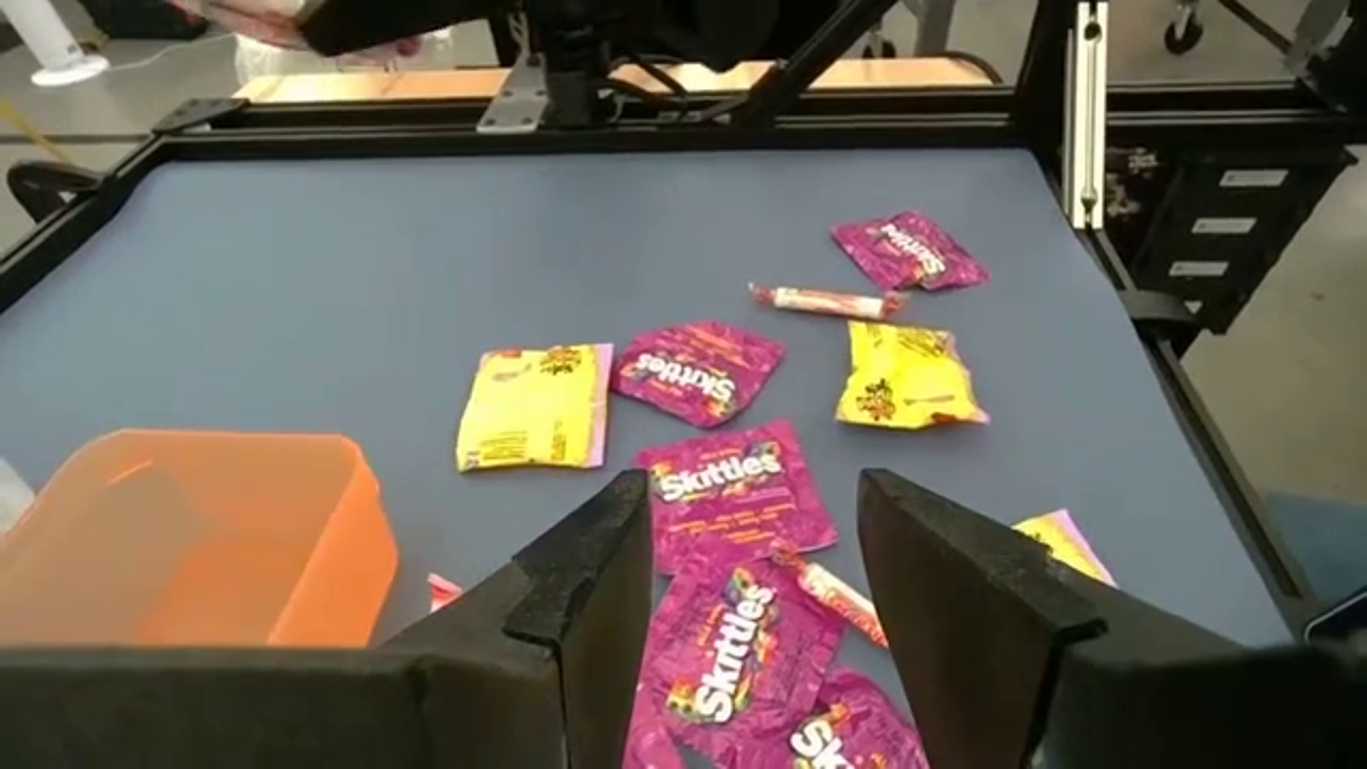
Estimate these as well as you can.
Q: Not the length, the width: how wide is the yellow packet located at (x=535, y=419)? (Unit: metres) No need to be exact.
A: 0.07 m
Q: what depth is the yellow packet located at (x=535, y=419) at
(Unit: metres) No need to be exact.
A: 0.36 m
